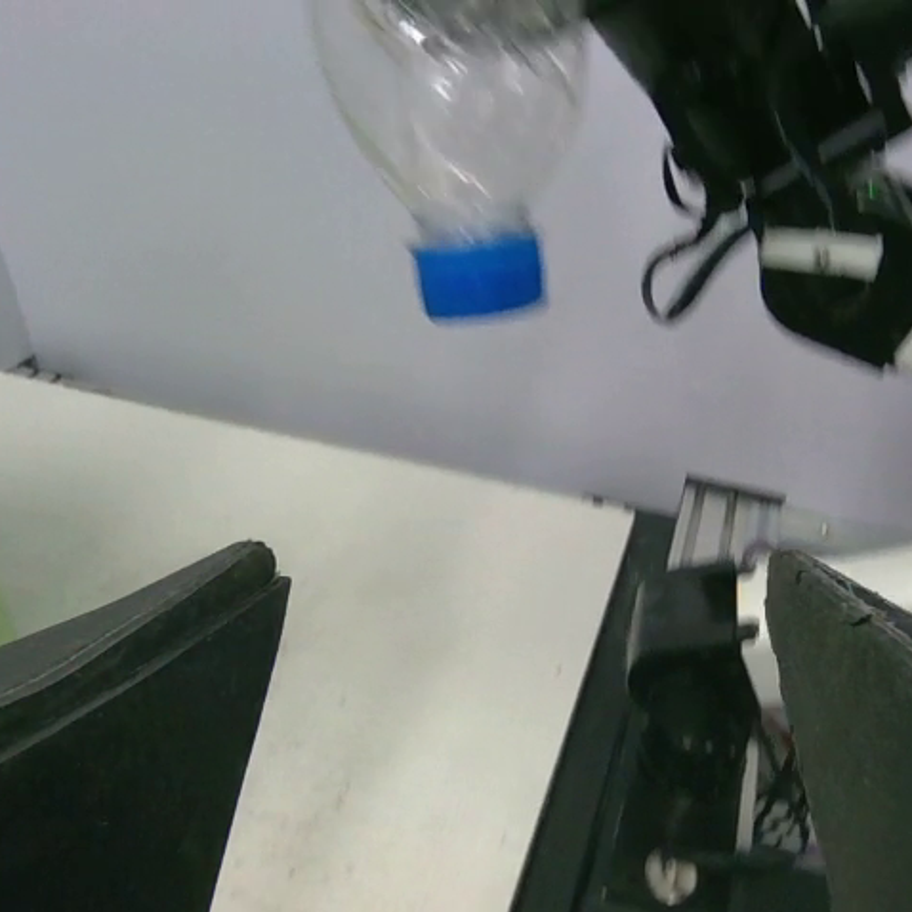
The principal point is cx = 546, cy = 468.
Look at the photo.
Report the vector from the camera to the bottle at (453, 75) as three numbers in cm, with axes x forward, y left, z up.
15.9, 1.8, 7.6
